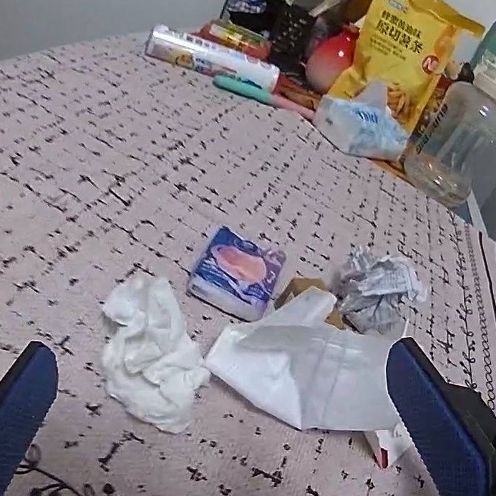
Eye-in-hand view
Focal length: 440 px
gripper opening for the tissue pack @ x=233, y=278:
5.4 cm
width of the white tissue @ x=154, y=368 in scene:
4.9 cm
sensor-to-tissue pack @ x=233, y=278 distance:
29.4 cm
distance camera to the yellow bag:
68.3 cm
